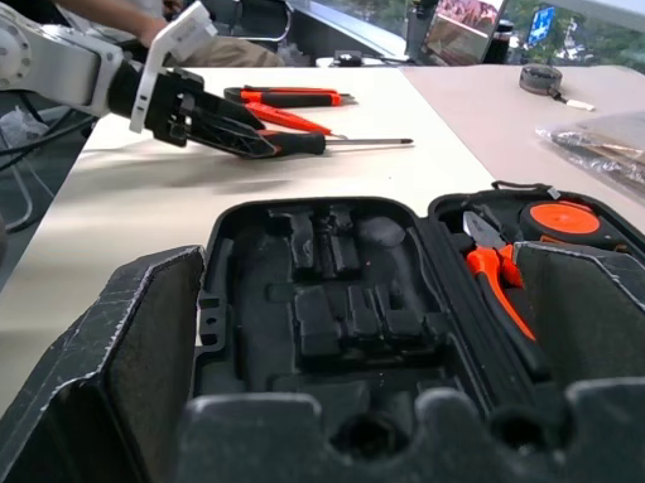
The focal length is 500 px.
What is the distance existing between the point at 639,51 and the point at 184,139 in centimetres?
93.2

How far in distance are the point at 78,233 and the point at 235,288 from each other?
14.1 centimetres

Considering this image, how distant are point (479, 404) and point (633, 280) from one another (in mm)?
178

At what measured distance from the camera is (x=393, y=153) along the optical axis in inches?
19.68

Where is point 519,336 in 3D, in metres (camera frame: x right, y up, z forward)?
(0.102, -0.049, 0.255)

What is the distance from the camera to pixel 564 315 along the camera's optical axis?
0.083 meters

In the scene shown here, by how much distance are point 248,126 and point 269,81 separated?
0.828 feet

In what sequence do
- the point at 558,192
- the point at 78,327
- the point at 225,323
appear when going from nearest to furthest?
the point at 78,327
the point at 225,323
the point at 558,192

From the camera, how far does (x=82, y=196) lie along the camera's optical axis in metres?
0.405

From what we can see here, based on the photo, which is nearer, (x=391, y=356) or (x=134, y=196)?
(x=391, y=356)

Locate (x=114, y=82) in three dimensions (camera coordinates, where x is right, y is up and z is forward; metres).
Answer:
(-0.170, 0.130, 0.410)

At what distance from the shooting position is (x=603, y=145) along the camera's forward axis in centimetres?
47.5

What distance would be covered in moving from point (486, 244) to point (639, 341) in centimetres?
27.3

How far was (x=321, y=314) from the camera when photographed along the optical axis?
0.886 ft

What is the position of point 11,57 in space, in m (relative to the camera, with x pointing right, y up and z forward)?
(-0.225, 0.134, 0.363)

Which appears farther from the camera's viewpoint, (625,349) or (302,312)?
(302,312)

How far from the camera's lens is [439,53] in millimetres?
1190

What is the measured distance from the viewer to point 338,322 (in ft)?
0.886

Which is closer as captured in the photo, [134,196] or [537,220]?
[537,220]

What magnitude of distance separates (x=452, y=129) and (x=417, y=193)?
0.170 m

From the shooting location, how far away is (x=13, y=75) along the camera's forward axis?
1.214 feet

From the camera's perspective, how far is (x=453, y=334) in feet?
0.861

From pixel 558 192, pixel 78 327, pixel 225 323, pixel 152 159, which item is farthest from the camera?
pixel 152 159
